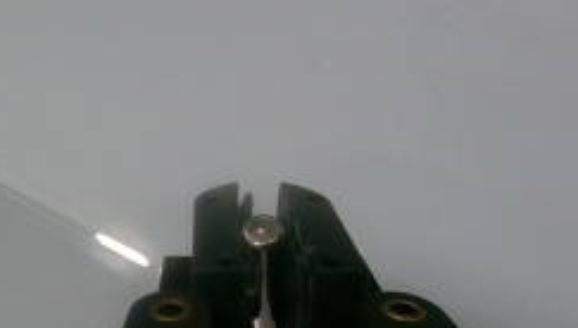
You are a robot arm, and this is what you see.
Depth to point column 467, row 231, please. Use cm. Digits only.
16.2
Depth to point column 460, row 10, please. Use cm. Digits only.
24.2
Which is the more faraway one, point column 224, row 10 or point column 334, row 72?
point column 224, row 10
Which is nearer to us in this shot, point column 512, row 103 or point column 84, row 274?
point column 84, row 274
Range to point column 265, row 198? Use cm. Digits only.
17.2
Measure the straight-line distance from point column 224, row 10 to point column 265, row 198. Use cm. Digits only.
12.0
